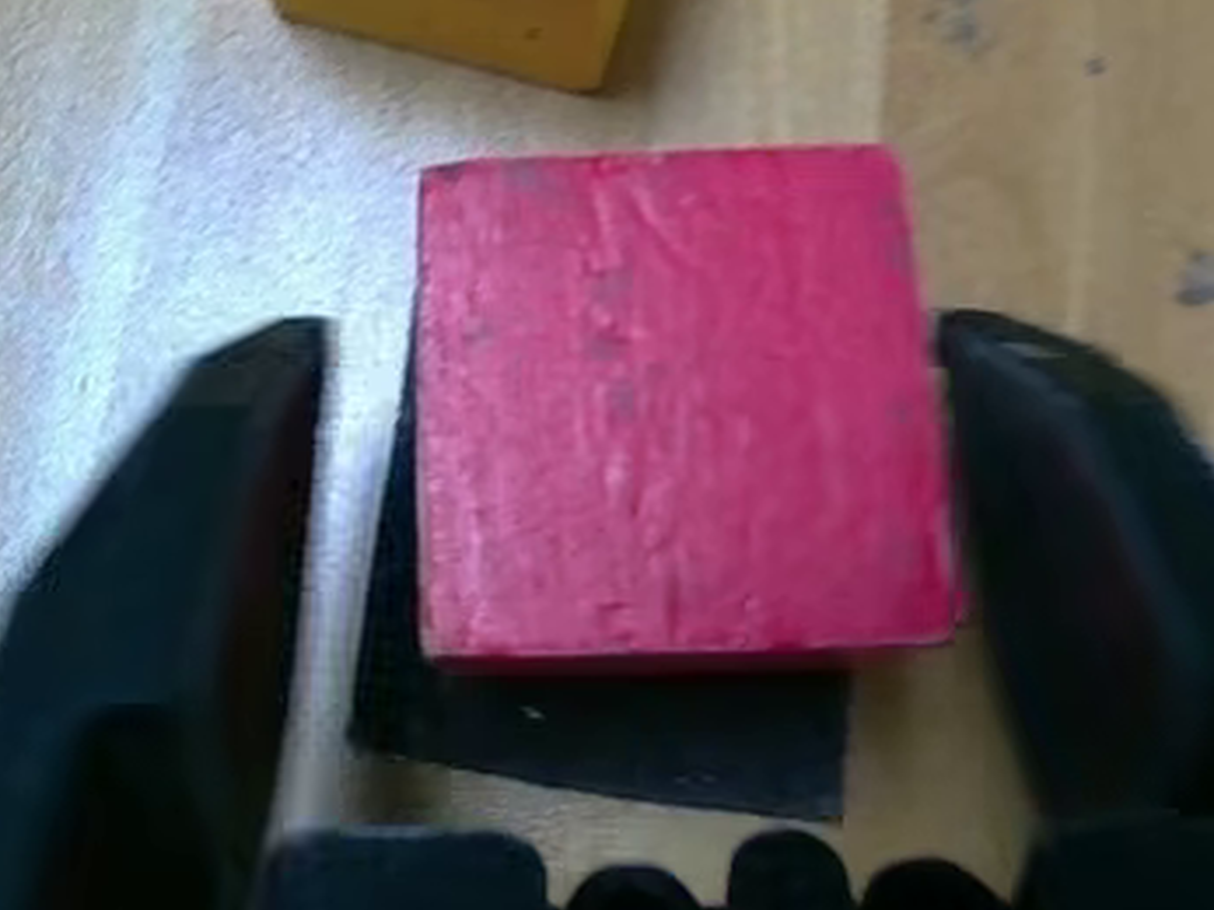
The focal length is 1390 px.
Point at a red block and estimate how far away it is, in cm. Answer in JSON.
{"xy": [683, 467], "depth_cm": 10.5}
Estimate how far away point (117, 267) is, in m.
0.154
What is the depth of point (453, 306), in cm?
11.0
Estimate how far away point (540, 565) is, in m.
0.103
